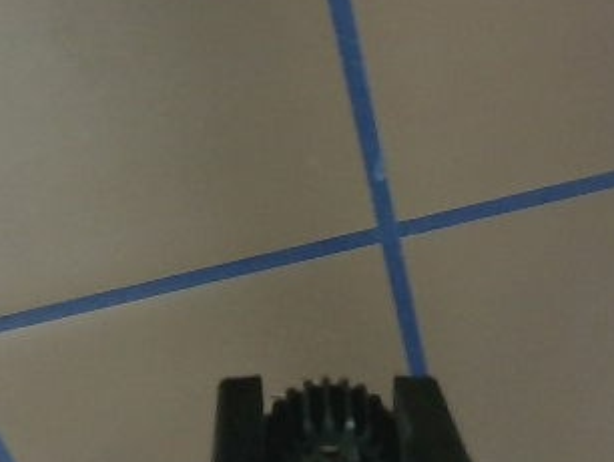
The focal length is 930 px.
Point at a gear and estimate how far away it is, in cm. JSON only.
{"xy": [332, 436], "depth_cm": 14.5}
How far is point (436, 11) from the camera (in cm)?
41.2
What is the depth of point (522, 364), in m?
0.523
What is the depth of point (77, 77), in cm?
41.5
